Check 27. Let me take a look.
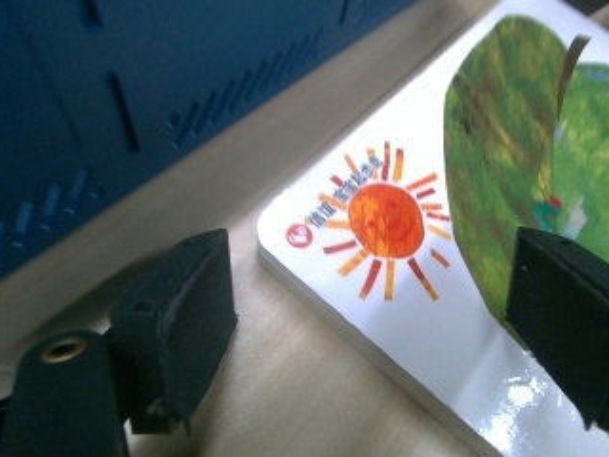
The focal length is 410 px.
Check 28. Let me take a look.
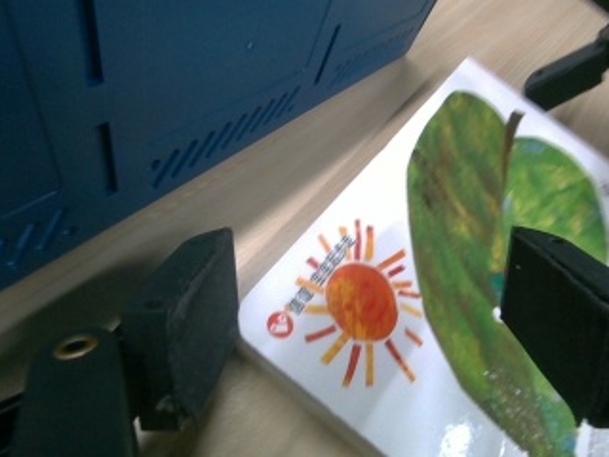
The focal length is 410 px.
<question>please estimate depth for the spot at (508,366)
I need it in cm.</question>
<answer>Roughly 12 centimeters.</answer>
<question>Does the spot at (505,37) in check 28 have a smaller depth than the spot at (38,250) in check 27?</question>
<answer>No.</answer>
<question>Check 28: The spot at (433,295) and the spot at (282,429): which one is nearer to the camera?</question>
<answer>The spot at (282,429).</answer>
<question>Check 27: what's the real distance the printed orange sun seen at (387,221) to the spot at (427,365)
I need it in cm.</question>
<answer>Roughly 4 centimeters.</answer>
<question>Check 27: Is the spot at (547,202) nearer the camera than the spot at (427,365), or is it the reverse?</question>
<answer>The spot at (427,365).</answer>
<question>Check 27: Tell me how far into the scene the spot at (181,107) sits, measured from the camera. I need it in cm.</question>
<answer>Roughly 11 centimeters.</answer>
